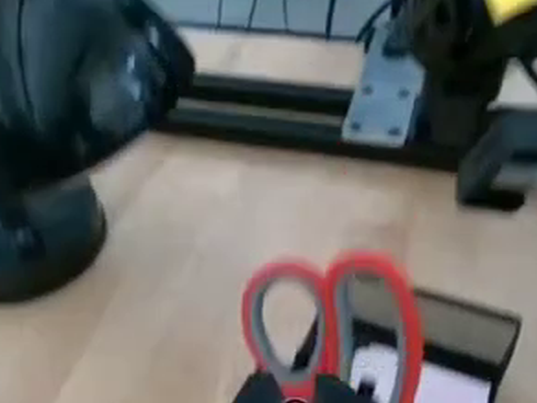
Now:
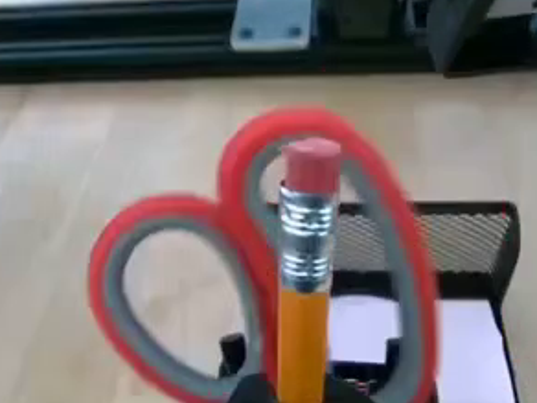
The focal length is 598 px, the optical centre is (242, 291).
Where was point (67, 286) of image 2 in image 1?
[188, 306]
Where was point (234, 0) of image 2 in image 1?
[350, 94]
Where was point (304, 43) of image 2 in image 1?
[400, 142]
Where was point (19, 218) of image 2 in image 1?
[158, 246]
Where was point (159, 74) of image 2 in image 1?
[281, 145]
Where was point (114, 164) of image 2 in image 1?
[236, 215]
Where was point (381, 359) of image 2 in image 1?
out of view
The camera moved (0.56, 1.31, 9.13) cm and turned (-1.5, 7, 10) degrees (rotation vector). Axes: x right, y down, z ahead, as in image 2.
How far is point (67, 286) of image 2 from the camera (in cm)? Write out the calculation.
Same point in image 1: (188, 306)
Lens distortion: small
Corrected for the turn = (188, 306) rotated by (1.5, -7, -10) degrees = (116, 306)
Parallax in x = 116 - 67 = 49 px
Pixels from centre = 116 - 242 = -126 px
Depth = (focal length * move right - pixels from centre * move ahead) / parallax = (598 * 0.56 - (-126) * 9.13) / 49 = (334.88 - (-1150.38)) / 49 = 1485.26 / 49 = 30.3 cm
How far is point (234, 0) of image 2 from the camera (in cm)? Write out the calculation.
Same point in image 1: (350, 94)
Lens distortion: small
Corrected for the turn = (350, 94) rotated by (1.5, -7, -10) degrees = (240, 69)
Parallax in y = 69 - 0 = 69 px
Pixels from centre = 69 - 291 = -222 px
Depth = (focal length * move down - pixels from centre * move ahead) / parallax = (598 * 1.31 - (-222) * 9.13) / 69 = (783.38 - (-2026.86)) / 69 = 2810.24 / 69 = 40.7 cm
